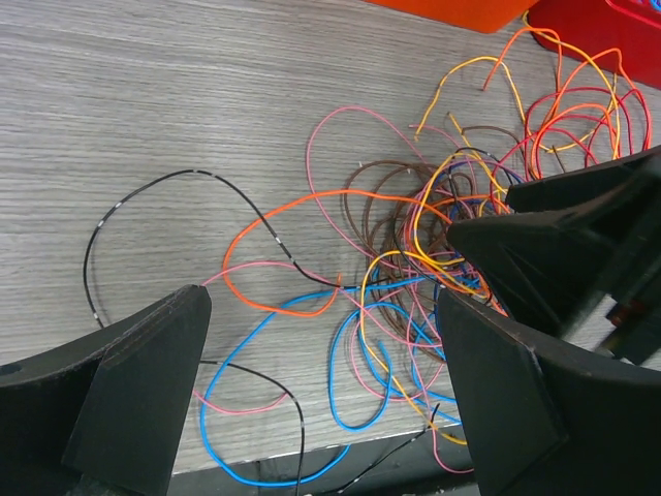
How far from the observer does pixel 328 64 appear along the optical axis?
0.249 meters

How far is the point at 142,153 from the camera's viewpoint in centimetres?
21.3

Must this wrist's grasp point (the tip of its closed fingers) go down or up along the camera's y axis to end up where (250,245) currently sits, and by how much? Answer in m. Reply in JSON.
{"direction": "up", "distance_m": 0.021}

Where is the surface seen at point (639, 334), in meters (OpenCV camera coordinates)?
(0.112, 0.030, 0.145)

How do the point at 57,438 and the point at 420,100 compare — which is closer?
the point at 57,438

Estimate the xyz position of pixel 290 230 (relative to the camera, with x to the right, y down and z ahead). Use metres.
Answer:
(-0.024, -0.011, 0.239)

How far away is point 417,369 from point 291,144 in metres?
0.164

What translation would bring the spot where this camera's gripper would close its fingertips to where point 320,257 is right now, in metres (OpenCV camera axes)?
(-0.003, -0.014, 0.096)

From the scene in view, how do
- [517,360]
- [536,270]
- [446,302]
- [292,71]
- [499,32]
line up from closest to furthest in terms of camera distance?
[517,360] < [446,302] < [536,270] < [292,71] < [499,32]

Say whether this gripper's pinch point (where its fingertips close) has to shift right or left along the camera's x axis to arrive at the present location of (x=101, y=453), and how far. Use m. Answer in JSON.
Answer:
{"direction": "left", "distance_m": 0.042}

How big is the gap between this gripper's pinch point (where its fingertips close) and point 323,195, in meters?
0.091

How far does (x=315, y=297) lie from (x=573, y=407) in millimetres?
181

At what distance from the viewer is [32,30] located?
0.198m

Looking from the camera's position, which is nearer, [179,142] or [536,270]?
[536,270]

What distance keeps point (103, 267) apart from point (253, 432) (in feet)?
0.399

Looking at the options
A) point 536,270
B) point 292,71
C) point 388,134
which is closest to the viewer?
point 536,270

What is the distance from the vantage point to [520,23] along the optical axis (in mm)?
301

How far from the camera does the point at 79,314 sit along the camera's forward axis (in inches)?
7.96

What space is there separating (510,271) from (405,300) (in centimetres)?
8.7

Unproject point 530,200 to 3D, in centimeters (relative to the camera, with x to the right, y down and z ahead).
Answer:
(11.4, -2.8, 23.0)

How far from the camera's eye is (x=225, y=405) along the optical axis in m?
0.225

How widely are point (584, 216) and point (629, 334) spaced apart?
0.049 metres

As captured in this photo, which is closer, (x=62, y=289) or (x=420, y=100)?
(x=62, y=289)

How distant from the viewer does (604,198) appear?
0.432 ft

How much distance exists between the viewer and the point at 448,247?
10.52 inches

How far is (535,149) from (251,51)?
0.212m

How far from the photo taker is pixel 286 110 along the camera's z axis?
24.0cm
